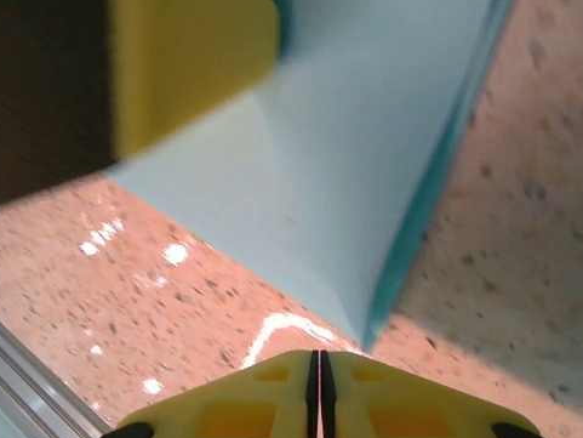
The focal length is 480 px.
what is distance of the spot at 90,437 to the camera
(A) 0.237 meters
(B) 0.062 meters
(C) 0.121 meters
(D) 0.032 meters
A
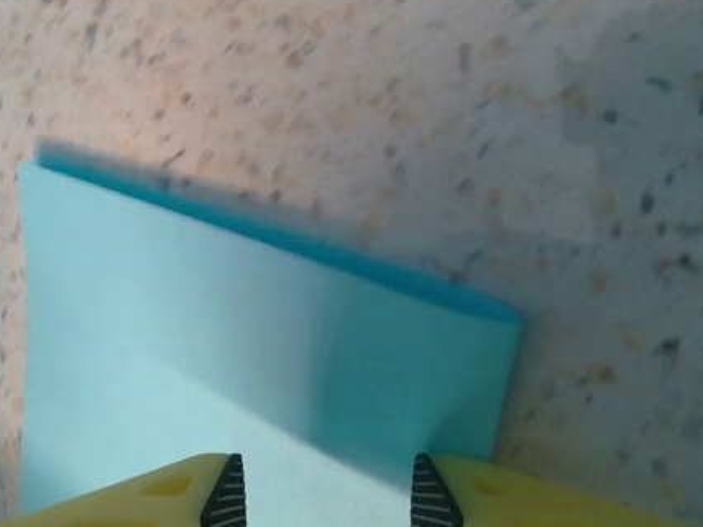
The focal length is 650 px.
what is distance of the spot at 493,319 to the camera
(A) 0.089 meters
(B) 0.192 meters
A
